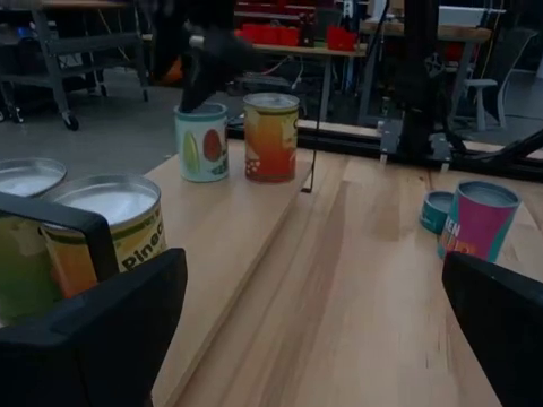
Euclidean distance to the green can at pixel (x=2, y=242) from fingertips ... 21.2 cm
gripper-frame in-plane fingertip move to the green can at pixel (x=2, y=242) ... 18.3 cm to the left, 3.9 cm down
